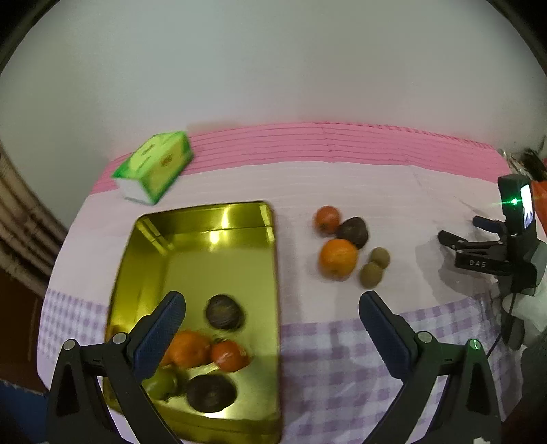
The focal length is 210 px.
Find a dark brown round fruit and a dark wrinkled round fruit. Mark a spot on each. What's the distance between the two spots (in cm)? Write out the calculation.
Dark brown round fruit: at (352, 230), depth ≈ 21.4 cm
Dark wrinkled round fruit: at (209, 393), depth ≈ 13.5 cm
Offset across the image ≈ 19.7 cm
Depth offset = 21.4 - 13.5 = 7.9 cm
Total distance = √(offset across the image² + depth offset²) = √(19.7² + 7.9²) = 21.2 cm
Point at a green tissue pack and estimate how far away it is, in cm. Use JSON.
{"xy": [145, 176], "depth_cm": 27.4}
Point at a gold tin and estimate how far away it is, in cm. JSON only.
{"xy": [204, 252], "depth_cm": 24.7}
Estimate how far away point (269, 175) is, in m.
0.318
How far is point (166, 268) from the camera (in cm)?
23.8
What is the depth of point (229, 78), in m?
0.327
